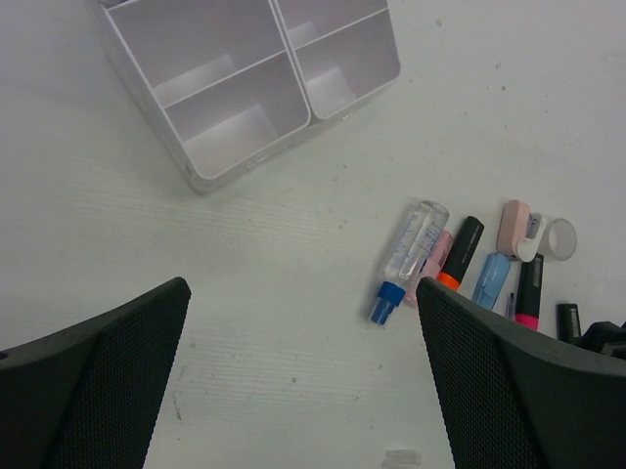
For the white four-compartment tray at (x=249, y=161) to reach the blue cap at (x=392, y=293), which vertical direction in the image does it need to move?
down
Which is it in the photo: is the white four-compartment tray at (x=249, y=161) to the left or to the right of the blue cap at (x=392, y=293)?
left
